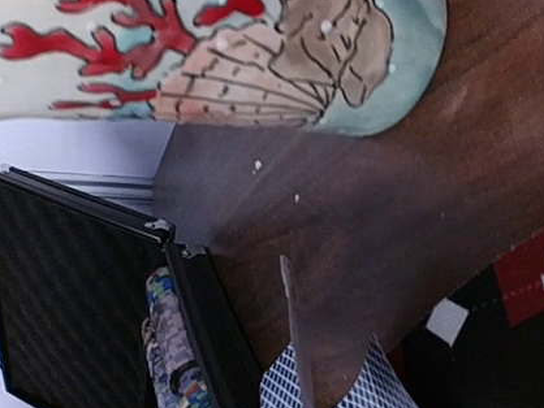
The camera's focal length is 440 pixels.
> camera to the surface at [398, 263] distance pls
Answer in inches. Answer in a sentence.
The surface at [398, 263] is at a depth of 5.5 inches.
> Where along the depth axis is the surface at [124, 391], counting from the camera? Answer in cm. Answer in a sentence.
Seen from the camera, the surface at [124, 391] lies at a depth of 42.3 centimetres.
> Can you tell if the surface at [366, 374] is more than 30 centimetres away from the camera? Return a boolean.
False
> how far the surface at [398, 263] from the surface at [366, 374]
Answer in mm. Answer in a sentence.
The straight-line distance between the surface at [398, 263] and the surface at [366, 374] is 38 millimetres.
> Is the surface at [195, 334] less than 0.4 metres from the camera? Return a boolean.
True
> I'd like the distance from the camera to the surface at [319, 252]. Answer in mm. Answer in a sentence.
The surface at [319, 252] has a depth from the camera of 185 millimetres.
